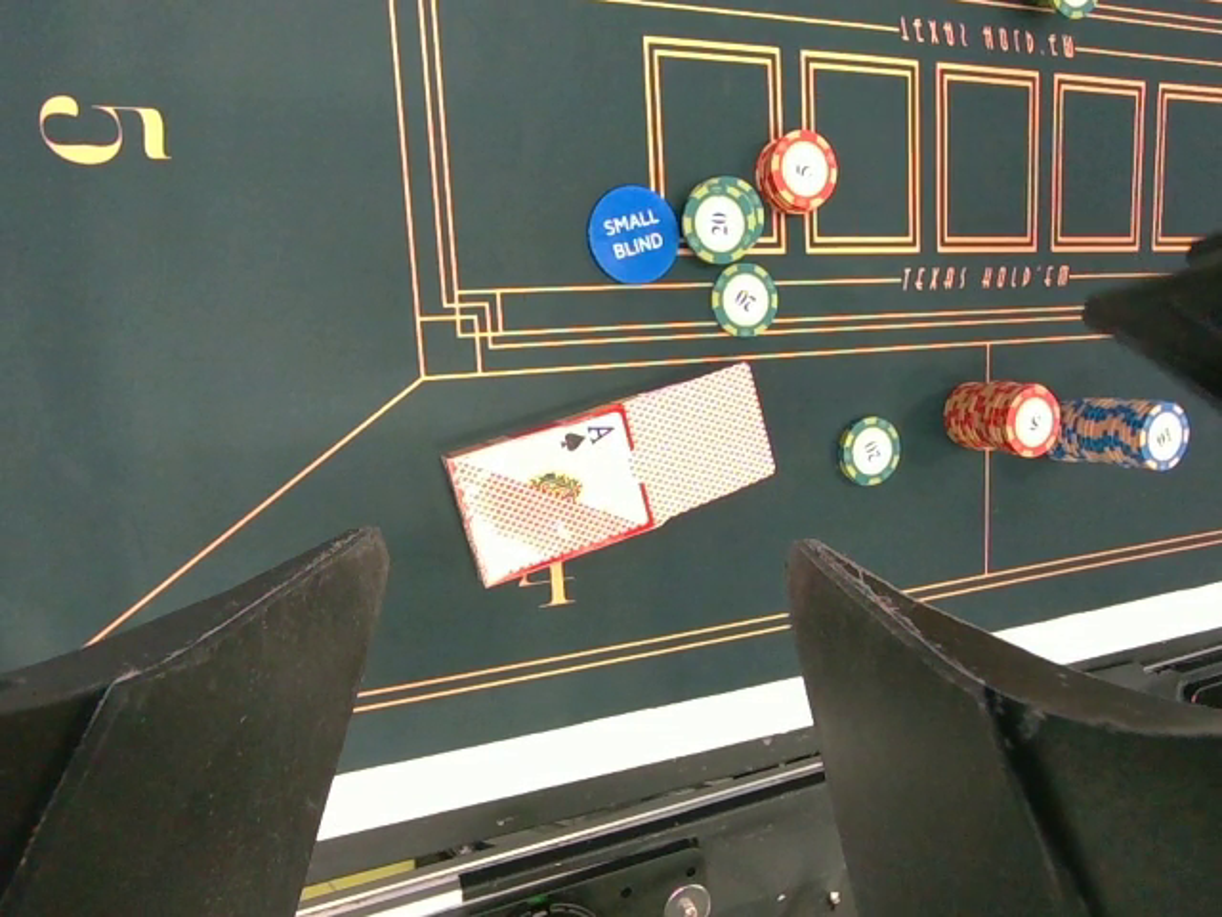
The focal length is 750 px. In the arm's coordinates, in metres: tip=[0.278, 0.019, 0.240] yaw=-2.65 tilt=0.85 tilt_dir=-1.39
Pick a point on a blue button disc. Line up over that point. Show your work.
Blue button disc: pixel (634, 228)
Spot straight below the gripper: (451, 463)
Offset right in the picture: about 0.093 m
Offset up in the picture: about 0.117 m
Picture right, in the arm's axes = (cos(yaw), sin(yaw)) = (cos(-2.65), sin(-2.65)) = (-0.882, -0.472)
Picture up, in the arm's axes = (-sin(yaw), cos(yaw)) = (0.472, -0.882)
Move = offset right * picture right + offset up * picture up = 0.093 * (-0.882, -0.472) + 0.117 * (0.472, -0.882) = (-0.027, -0.147) m
Target = tip + move = (0.278, 0.019) + (-0.027, -0.147) = (0.251, -0.128) m
Distance to move = sqrt((-0.027)^2 + (-0.147)^2) = 0.149 m
Lined up already (within 0.02 m)? 0.149 >= 0.02, so no
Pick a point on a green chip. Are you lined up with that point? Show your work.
Green chip: pixel (745, 291)
Spot straight below the gripper: (451, 463)
Offset right in the picture: about 0.158 m
Offset up in the picture: about 0.090 m
Picture right, in the arm's axes = (cos(yaw), sin(yaw)) = (cos(-2.65), sin(-2.65)) = (-0.882, -0.472)
Picture up, in the arm's axes = (-sin(yaw), cos(yaw)) = (0.472, -0.882)
Move = offset right * picture right + offset up * picture up = 0.158 * (-0.882, -0.472) + 0.090 * (0.472, -0.882) = (-0.097, -0.154) m
Target = tip + move = (0.278, 0.019) + (-0.097, -0.154) = (0.181, -0.135) m
Distance to move = sqrt((-0.097)^2 + (-0.154)^2) = 0.182 m
Lined up (within 0.02 m)? 0.182 >= 0.02, so no
